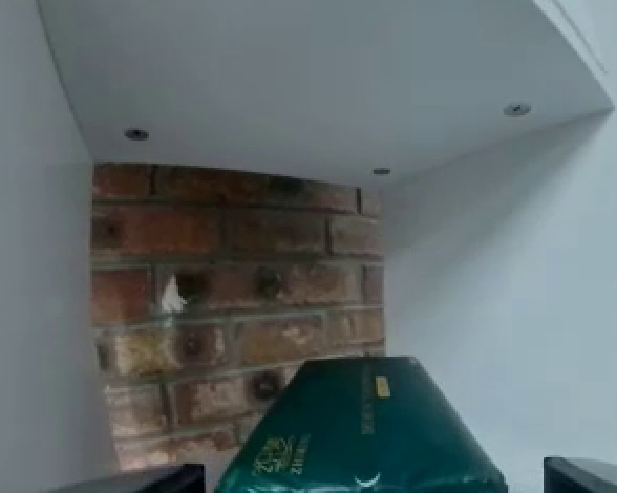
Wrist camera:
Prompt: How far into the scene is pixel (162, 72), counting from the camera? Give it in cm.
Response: 14.6 centimetres.

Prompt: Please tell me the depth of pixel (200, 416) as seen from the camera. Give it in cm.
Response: Approximately 30.7 centimetres.

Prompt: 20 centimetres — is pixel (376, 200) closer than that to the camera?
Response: nope

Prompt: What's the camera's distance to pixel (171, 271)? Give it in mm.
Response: 320 millimetres.

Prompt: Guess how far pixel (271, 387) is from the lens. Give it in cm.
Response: It's roughly 34.5 centimetres from the lens.

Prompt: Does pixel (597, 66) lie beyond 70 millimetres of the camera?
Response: yep

